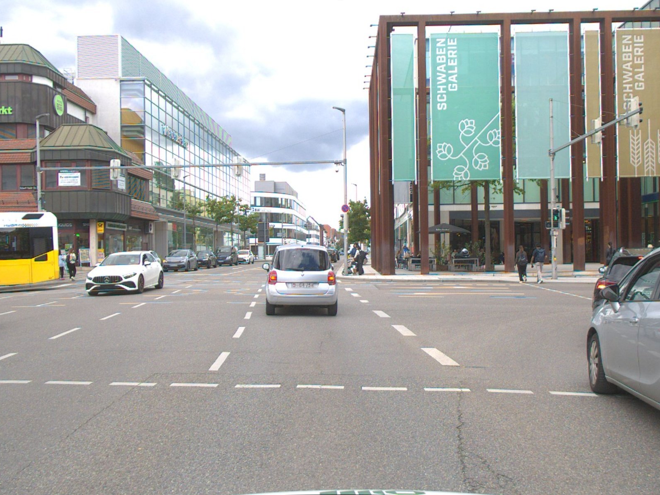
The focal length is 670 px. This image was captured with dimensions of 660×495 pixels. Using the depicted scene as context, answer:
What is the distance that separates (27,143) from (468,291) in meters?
33.4

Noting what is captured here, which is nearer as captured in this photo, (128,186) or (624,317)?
(624,317)

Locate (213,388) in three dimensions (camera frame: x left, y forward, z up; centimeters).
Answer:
(124, 712, -143)

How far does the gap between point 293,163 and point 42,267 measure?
13208mm

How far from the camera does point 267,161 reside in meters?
34.7

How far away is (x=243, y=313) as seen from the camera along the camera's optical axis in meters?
15.2

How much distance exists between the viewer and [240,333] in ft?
38.5

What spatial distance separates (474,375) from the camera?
804 centimetres

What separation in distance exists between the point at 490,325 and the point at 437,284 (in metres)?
13.5

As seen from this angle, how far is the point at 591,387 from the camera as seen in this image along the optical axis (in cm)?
750

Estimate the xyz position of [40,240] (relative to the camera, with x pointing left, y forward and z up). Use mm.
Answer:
(12696, 29345, 283)

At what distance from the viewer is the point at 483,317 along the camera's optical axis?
1489cm

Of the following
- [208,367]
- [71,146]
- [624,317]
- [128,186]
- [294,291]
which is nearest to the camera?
[624,317]

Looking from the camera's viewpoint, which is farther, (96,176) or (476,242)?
(476,242)

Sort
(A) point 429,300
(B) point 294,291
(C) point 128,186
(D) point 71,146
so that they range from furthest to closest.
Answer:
(C) point 128,186 > (D) point 71,146 > (A) point 429,300 > (B) point 294,291

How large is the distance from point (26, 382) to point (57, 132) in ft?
132

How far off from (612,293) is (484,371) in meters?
2.14

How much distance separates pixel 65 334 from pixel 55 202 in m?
33.7

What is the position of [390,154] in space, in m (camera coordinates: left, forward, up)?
(-3.33, 36.45, 4.84)

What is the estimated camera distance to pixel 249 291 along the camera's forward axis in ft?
74.7

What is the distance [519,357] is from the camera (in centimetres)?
949

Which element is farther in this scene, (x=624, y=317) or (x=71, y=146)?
(x=71, y=146)

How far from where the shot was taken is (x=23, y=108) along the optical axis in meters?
48.8
